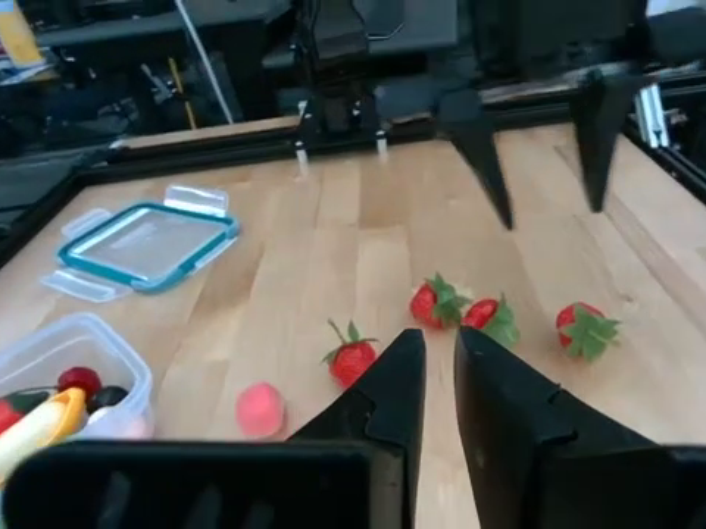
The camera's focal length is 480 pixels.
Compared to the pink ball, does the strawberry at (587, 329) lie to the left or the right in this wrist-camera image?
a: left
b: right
b: right
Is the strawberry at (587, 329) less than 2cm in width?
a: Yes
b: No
b: No
